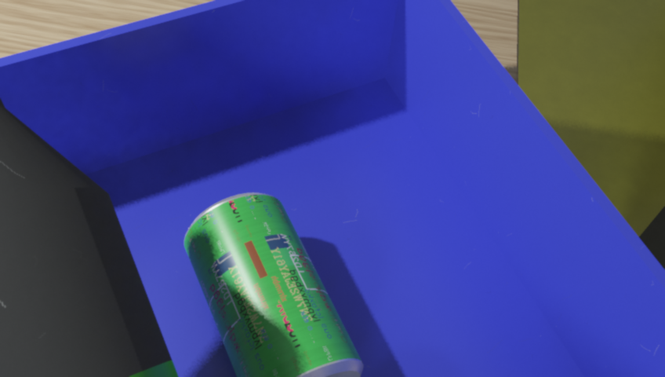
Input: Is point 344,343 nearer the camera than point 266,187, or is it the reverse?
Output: point 344,343
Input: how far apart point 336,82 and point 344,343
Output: about 23.0 cm
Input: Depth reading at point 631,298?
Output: about 36.8 cm
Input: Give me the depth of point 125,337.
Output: about 27.2 cm
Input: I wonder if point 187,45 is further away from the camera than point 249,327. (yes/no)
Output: yes
